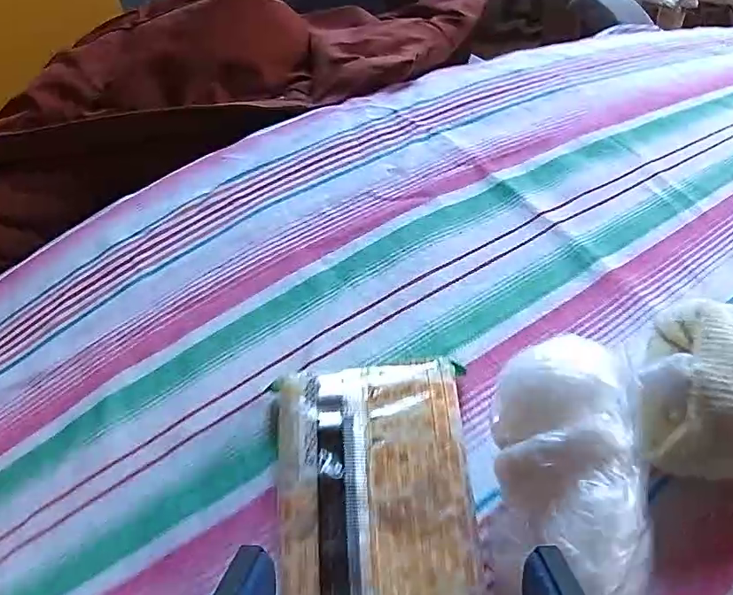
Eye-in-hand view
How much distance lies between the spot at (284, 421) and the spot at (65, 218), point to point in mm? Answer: 241 mm
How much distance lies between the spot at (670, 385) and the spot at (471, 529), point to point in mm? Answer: 64 mm
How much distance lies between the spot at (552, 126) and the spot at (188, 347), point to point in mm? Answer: 205 mm
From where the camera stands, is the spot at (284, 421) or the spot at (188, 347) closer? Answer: The spot at (284, 421)
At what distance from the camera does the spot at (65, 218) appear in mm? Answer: 302 mm
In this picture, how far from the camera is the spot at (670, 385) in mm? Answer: 124 mm
